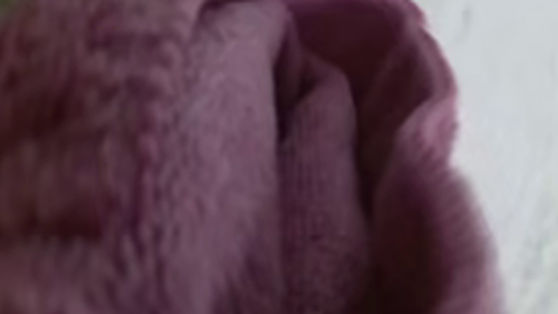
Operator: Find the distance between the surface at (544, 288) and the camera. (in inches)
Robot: 7.0 in.
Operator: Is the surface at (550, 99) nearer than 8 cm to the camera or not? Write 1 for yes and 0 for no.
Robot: 0
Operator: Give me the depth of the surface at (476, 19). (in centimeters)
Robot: 16.4 cm.
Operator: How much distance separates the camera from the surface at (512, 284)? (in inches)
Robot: 7.1 in.
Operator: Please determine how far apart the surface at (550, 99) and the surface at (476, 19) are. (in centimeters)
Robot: 2.7 cm.
